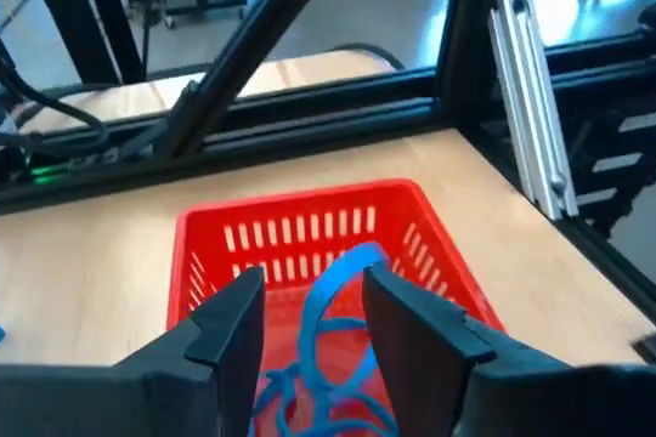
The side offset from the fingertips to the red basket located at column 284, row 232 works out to 0.8 centimeters to the left.
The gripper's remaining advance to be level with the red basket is 9.3 centimeters.
